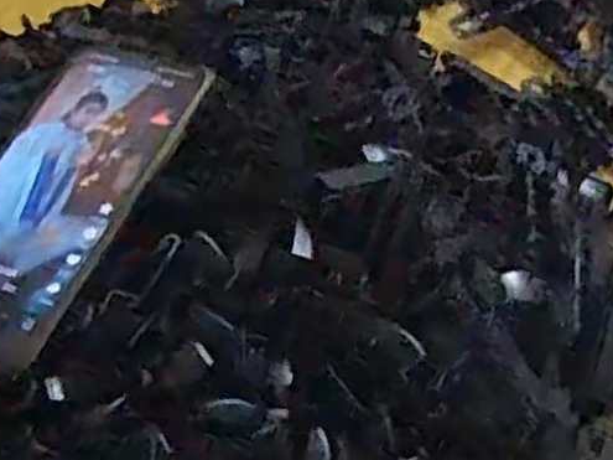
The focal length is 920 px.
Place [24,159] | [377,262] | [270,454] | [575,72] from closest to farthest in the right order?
[270,454], [377,262], [24,159], [575,72]

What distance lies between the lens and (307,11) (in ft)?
1.560

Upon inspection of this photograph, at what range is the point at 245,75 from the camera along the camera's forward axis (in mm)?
432

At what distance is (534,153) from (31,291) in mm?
226

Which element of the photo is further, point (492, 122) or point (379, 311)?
point (492, 122)

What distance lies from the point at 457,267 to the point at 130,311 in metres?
0.131

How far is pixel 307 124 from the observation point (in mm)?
409

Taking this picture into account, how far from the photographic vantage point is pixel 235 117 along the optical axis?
1.351 ft

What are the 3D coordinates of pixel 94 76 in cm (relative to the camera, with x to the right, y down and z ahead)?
(-9.9, -7.2, 43.5)

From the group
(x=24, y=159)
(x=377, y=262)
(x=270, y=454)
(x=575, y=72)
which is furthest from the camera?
(x=575, y=72)

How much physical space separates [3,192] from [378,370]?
0.600 feet

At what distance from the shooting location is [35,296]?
365 millimetres

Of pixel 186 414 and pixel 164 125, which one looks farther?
pixel 164 125

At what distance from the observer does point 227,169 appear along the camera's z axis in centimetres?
39.4

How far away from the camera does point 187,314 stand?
360 millimetres

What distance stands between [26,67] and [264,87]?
0.425 feet

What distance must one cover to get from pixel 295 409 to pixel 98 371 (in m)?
0.079

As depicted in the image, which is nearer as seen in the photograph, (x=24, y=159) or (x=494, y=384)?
(x=494, y=384)

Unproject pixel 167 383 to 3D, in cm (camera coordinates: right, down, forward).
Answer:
(-5.3, 5.9, 34.9)

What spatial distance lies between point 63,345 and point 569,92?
274 millimetres

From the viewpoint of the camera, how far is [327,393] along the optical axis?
0.342 meters

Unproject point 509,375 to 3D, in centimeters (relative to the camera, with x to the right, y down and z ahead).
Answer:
(7.7, 5.5, 34.7)

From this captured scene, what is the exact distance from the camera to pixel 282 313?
356 millimetres
